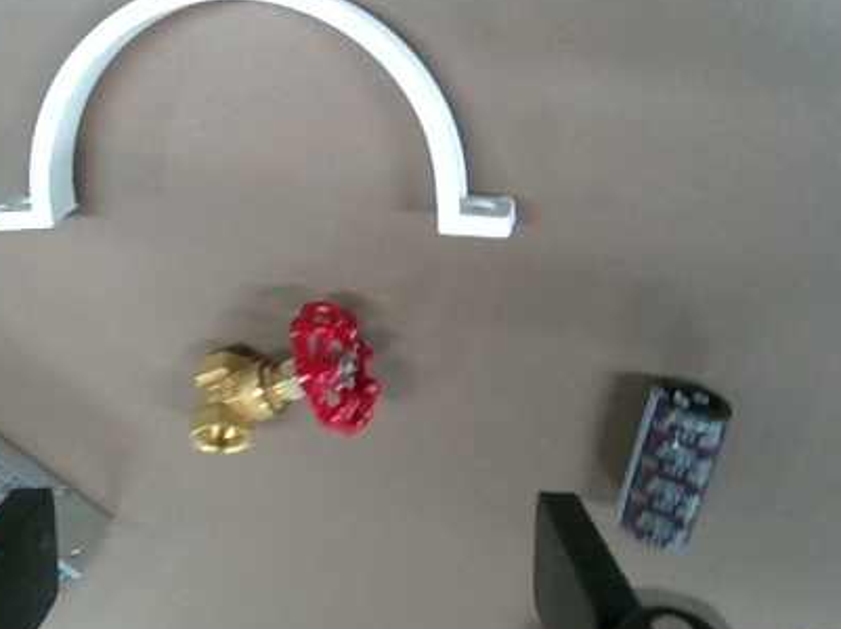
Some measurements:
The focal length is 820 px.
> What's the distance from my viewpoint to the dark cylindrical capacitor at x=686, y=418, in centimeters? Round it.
About 30 cm.
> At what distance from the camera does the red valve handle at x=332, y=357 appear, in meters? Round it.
About 0.30 m.
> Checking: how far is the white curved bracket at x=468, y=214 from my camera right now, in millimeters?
About 290 mm.
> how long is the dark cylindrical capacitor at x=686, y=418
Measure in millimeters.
About 65 mm.
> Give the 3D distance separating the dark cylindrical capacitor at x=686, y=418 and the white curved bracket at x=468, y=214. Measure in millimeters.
About 113 mm.
